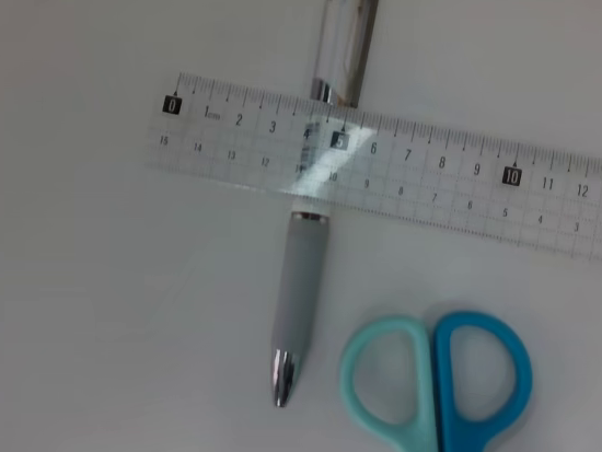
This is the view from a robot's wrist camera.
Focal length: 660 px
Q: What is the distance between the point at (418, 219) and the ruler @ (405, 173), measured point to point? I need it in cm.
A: 1.4 centimeters
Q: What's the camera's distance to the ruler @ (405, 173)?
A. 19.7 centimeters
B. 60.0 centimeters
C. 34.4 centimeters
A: A.
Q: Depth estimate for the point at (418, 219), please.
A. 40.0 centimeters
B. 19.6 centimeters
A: B.
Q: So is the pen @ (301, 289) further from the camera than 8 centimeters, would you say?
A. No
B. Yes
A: B.
